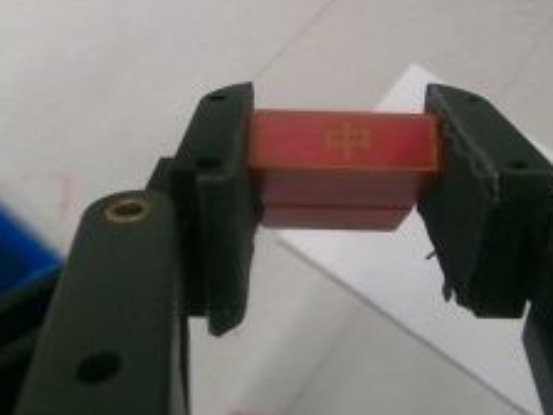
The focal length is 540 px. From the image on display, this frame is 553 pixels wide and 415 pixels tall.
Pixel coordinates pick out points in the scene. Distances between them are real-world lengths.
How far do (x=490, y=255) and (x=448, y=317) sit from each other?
131mm

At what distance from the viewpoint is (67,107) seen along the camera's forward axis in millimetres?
220

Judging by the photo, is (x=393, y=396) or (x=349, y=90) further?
(x=349, y=90)

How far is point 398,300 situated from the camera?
19.8cm

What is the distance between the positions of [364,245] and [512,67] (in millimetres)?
122

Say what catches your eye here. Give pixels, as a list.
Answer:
- small red block (344, 146)

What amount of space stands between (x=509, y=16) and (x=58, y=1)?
218mm

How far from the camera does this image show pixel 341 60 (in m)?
0.24

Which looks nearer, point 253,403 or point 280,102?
point 253,403

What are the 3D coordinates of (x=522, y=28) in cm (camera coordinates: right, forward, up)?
(12.4, 25.9, 9.0)

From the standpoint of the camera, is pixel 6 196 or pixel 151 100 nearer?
pixel 6 196

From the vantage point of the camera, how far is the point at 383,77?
239 mm

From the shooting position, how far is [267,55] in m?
0.24

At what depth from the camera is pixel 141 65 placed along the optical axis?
23.1cm

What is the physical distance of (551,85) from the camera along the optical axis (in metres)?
0.25

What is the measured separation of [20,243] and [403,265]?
13.4 centimetres

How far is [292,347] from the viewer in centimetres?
18.8

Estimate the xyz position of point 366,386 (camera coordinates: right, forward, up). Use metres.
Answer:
(0.031, 0.185, -0.061)
